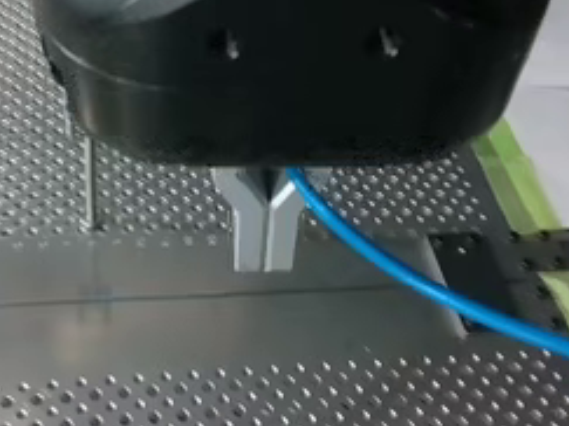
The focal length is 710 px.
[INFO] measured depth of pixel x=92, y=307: 535 mm
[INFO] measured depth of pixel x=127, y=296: 549 mm
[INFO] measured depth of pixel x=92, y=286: 547 mm
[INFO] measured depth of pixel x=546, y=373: 556 mm
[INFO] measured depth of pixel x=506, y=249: 653 mm
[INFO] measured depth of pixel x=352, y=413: 520 mm
